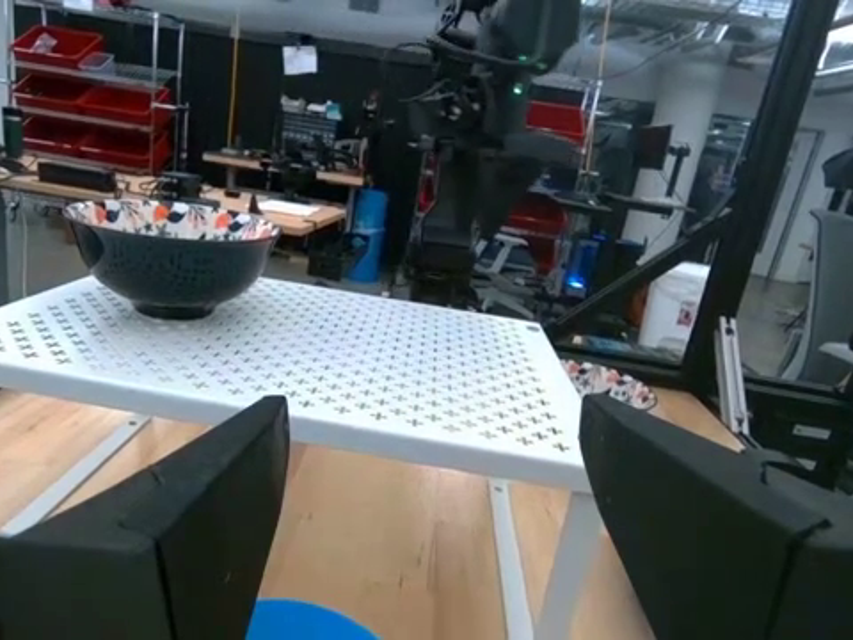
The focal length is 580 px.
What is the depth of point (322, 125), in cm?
339.1
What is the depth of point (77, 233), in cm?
30.7
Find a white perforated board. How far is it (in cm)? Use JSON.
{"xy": [413, 374], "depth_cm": 30.0}
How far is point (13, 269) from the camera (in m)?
2.428
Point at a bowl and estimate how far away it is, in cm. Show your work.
Pixel: (176, 255)
Endpoints: (81, 254), (264, 266)
Size in the image = √((264 - 81)² + (266 - 254)²) = 183 px
Real size ≈ 9.7 cm
Depth = focal length · real size / size in the image = 580 · 9.7 / 183 = 30.7 cm
